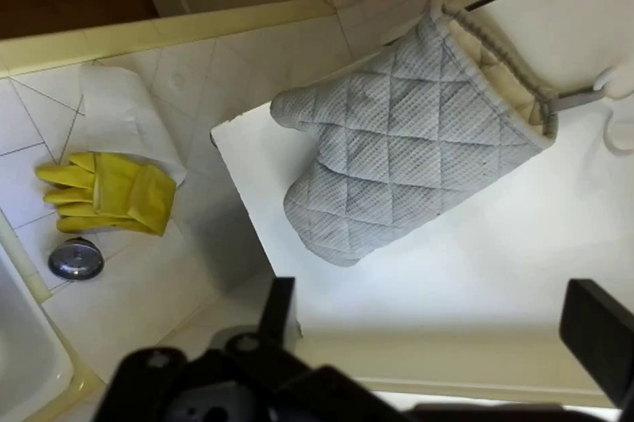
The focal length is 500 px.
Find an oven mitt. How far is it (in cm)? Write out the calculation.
Pixel: (402, 145)
Edge pixels: (355, 70), (439, 215)
Apparent size = √((439 - 355)² + (215 - 70)²) = 168 px
Physical size ≈ 15.4 cm
Depth = focal length × physical size / apparent size = 500 × 15.4 / 168 = 45.8 cm
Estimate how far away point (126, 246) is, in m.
0.897
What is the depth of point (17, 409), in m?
0.771
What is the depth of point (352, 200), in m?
0.501
